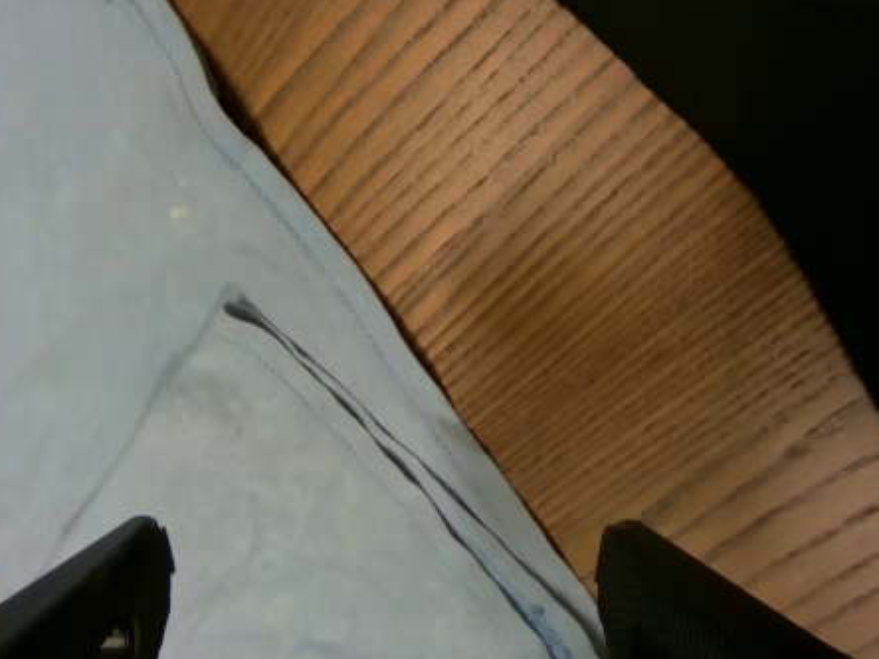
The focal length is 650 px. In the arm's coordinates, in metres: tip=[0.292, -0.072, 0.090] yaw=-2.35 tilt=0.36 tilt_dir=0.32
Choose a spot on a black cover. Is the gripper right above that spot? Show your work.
Black cover: at (834, 70)
Spot straight below the gripper: (492, 352)
Error right in the picture ~ 0.073 m
Error up in the picture ~ 0.075 m
Picture right, in the arm's axes = (cos(yaw), sin(yaw)) = (cos(-2.35), sin(-2.35)) = (-0.703, -0.711)
Picture up, in the arm's axes = (-sin(yaw), cos(yaw)) = (0.711, -0.703)
Move = error right * picture right + error up * picture up = 0.073 * (-0.703, -0.711) + 0.075 * (0.711, -0.703) = (0.002, -0.105) m
New position = tip + move = (0.292, -0.072) + (0.002, -0.105) = (0.294, -0.177) m
Length of the move = sqrt(0.002**2 + (-0.105)**2) = 0.105 m
Lined up (within 0.02 m)? 0.105 >= 0.02, so no
